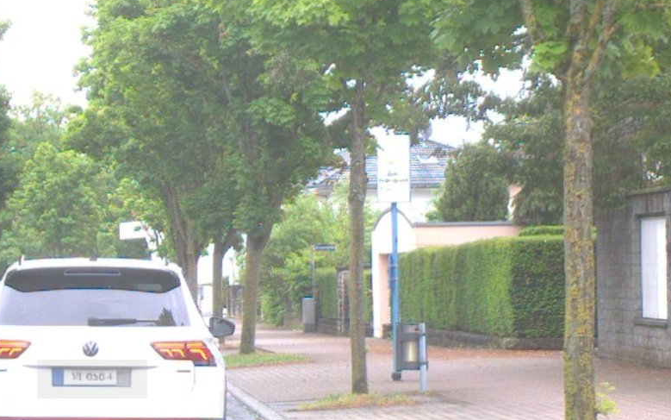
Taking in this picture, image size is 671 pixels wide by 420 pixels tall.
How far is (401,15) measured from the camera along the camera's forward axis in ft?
113

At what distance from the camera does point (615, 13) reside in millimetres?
18772

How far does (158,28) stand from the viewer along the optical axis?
70.8m

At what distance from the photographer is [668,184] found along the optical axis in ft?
146

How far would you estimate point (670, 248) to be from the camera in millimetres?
41376

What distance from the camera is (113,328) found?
18897mm
